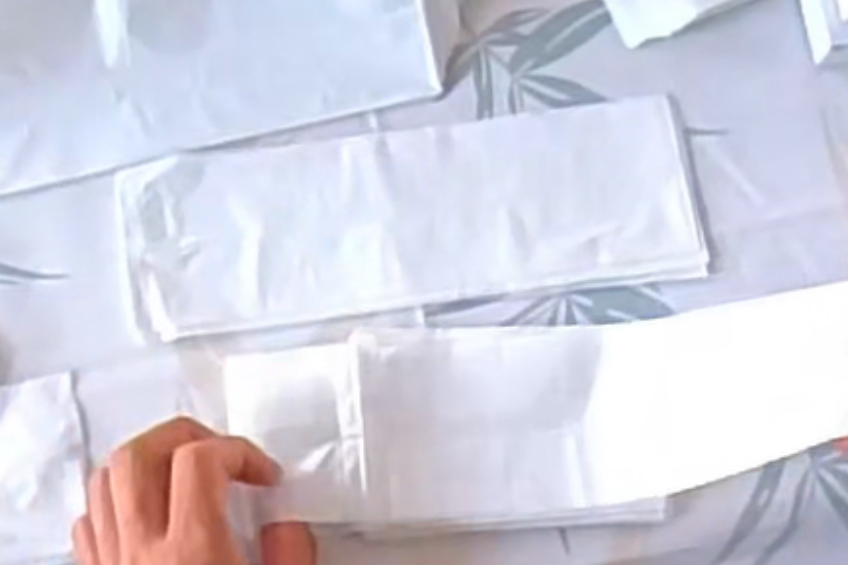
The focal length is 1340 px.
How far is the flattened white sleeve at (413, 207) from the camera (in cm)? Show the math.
Opposite edges: (126, 256), (694, 184)
Real size ≈ 25.2 cm
Size in the image = √((694 - 126)² + (256 - 184)²) = 573 px
Distance from the camera = focal length · real size / size in the image = 1340 · 25.2 / 573 = 58.9 cm
